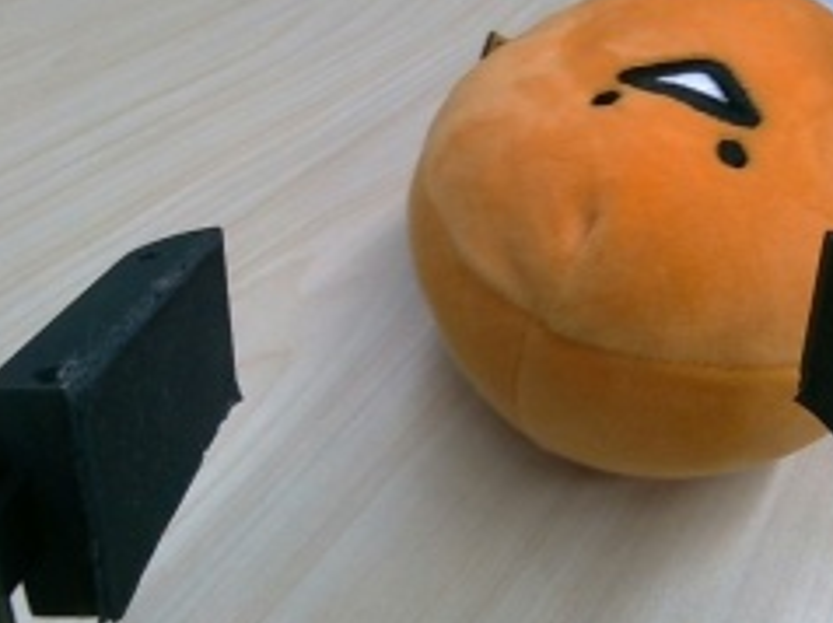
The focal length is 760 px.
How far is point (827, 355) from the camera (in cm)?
9.2
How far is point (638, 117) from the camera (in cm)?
14.3
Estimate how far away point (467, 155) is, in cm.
15.7
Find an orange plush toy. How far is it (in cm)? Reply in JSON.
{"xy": [691, 127], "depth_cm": 14.1}
